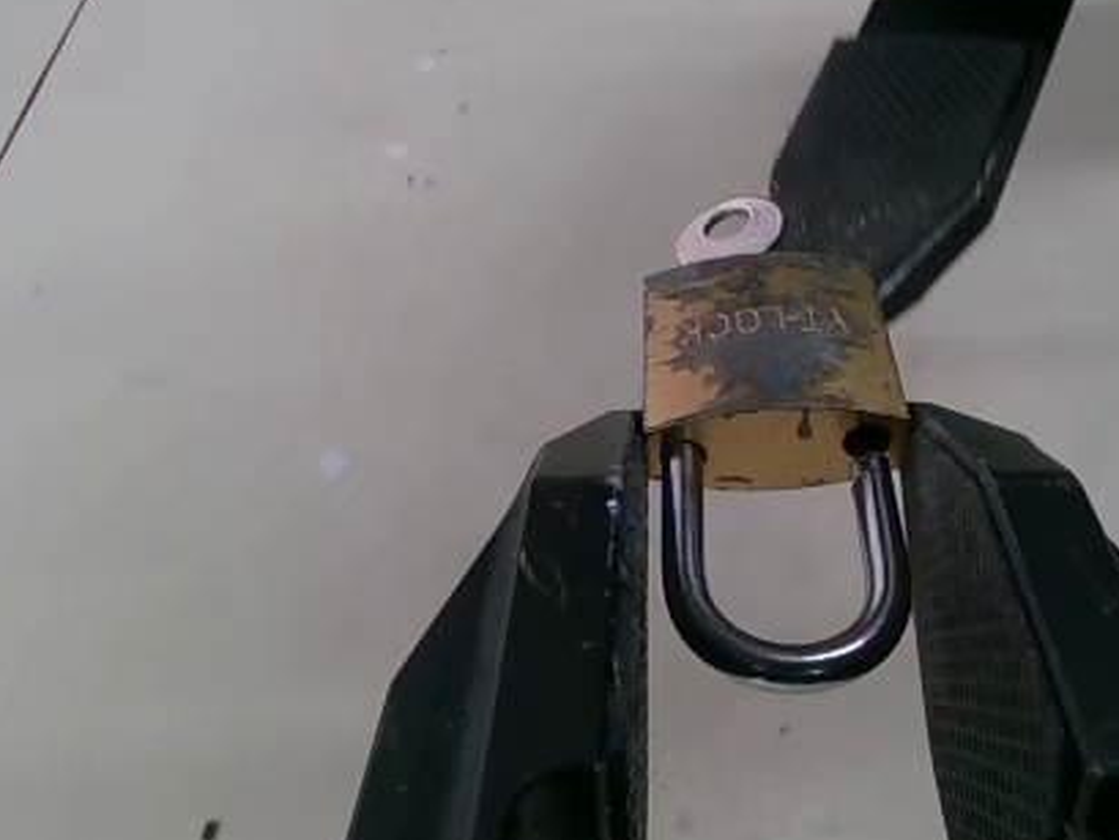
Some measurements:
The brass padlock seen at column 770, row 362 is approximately 0.022 m in width.
